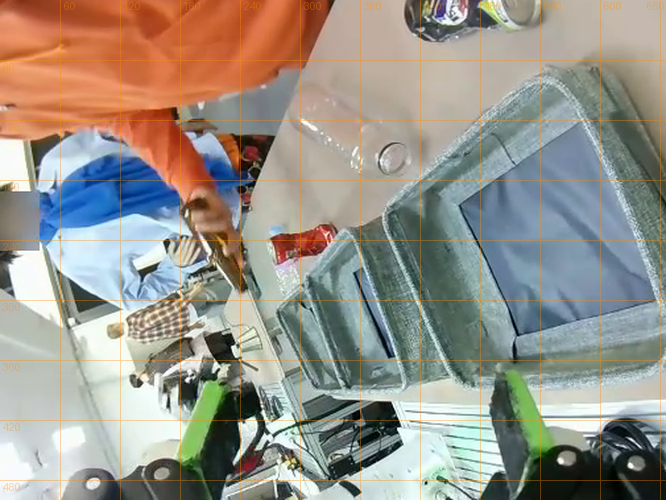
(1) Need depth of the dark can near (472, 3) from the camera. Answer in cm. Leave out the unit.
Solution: 35.0
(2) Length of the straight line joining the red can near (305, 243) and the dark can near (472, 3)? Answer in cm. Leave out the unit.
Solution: 57.2
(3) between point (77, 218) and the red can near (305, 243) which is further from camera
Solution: point (77, 218)
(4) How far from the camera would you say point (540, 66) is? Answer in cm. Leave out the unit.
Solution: 36.8
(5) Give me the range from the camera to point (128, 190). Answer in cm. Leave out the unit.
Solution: 122.2
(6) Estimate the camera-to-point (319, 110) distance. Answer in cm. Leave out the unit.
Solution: 63.7
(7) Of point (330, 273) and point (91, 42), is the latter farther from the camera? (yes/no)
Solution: No
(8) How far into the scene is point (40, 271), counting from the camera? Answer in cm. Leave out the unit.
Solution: 478.8
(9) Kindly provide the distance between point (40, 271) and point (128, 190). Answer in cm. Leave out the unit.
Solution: 456.6
